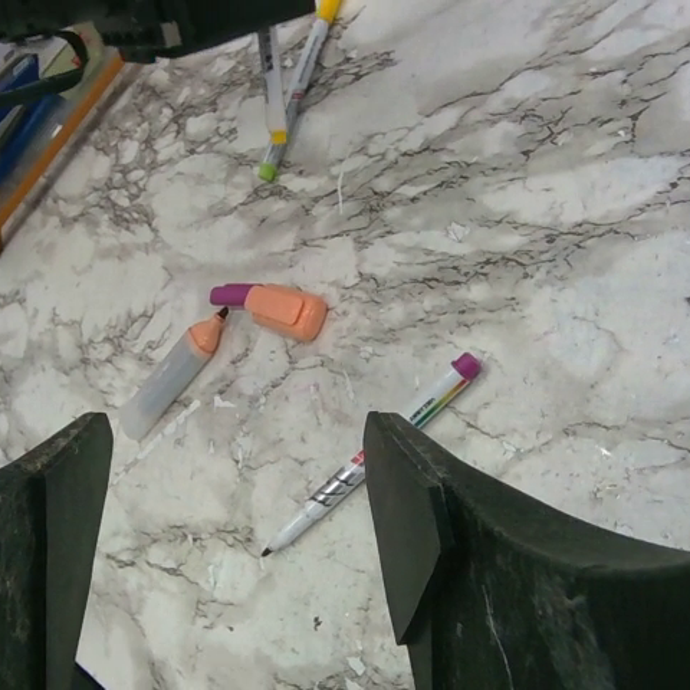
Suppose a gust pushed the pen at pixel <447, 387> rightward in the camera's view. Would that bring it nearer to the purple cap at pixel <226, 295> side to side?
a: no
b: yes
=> a
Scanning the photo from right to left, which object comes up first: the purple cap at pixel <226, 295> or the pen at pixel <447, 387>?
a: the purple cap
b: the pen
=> b
